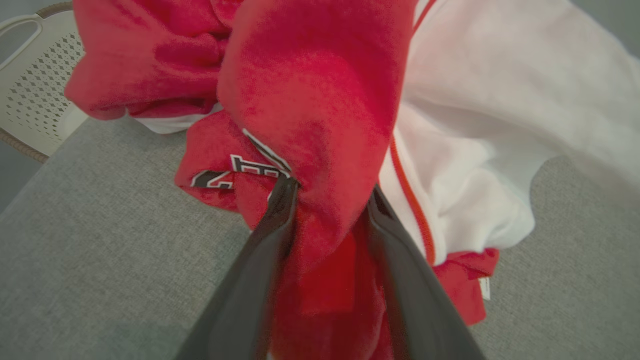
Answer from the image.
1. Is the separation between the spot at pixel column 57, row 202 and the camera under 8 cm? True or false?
False.
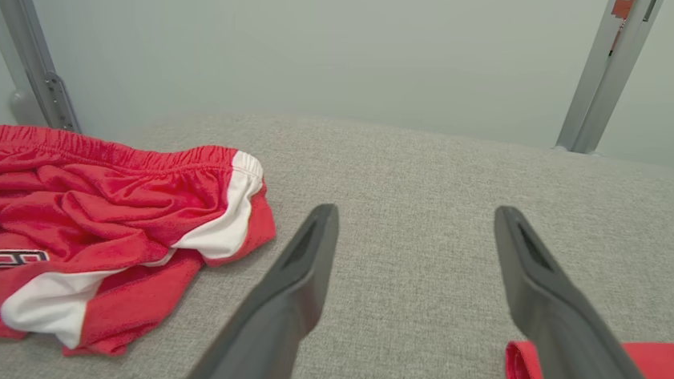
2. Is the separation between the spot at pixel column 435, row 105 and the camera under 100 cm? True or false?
True.
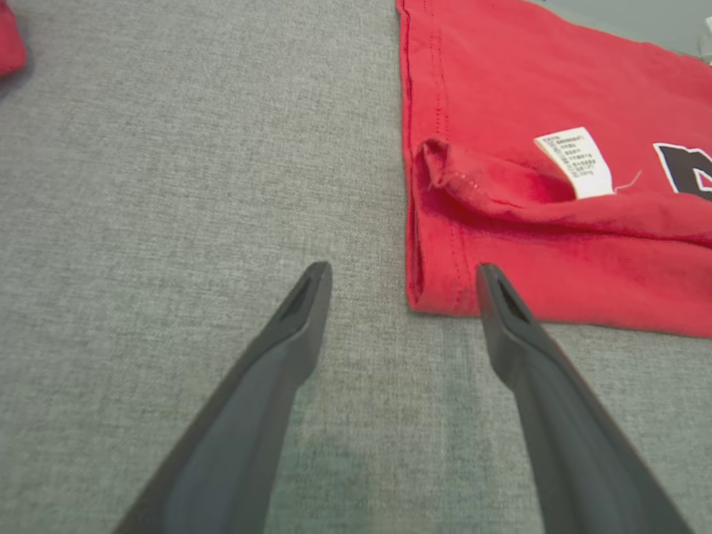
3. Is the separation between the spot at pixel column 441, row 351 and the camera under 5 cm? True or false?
False.
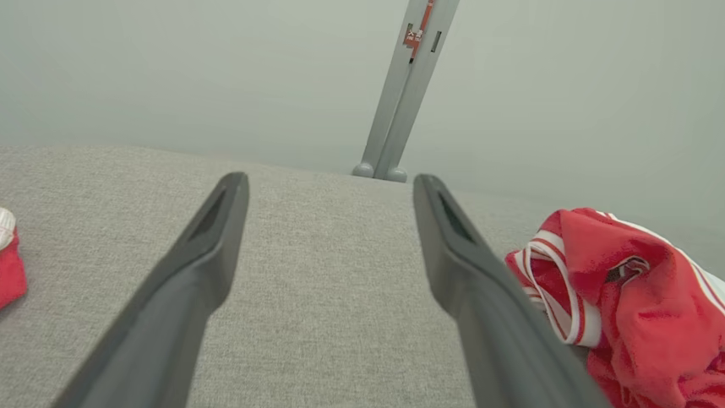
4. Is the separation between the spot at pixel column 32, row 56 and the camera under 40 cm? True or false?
False.
